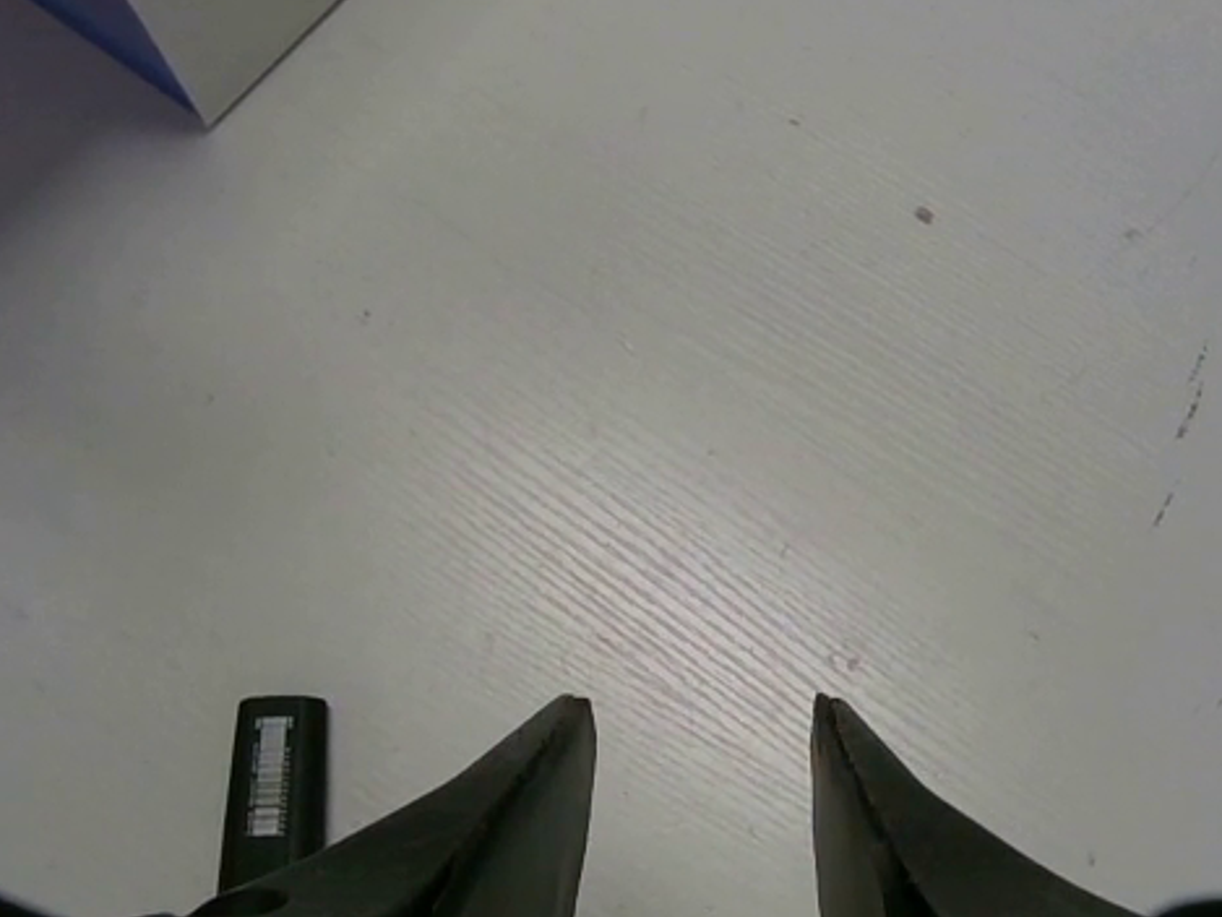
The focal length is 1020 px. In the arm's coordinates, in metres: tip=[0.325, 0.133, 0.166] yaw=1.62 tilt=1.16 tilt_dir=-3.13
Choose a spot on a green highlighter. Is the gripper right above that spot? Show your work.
Green highlighter: pixel (274, 777)
Going straight down, the gripper lands at: (677, 806)
Gap right in the picture ≈ -0.110 m
Gap up in the picture ≈ 0.005 m
Picture right, in the arm's axes = (cos(yaw), sin(yaw)) = (cos(1.62), sin(1.62)) = (-0.049, 0.999)
Picture up, in the arm's axes = (-sin(yaw), cos(yaw)) = (-0.999, -0.049)
Move = gap right × picture right + gap up × picture up = -0.110 × (-0.049, 0.999) + 0.005 × (-0.999, -0.049) = (0.000, -0.110) m
New position = tip + move = (0.325, 0.133) + (0.000, -0.110) = (0.325, 0.023) m
Distance to move = √(0.000² + (-0.110)²) = 0.110 m
Lined up (within 0.02 m)? 0.110 ≥ 0.02, so no
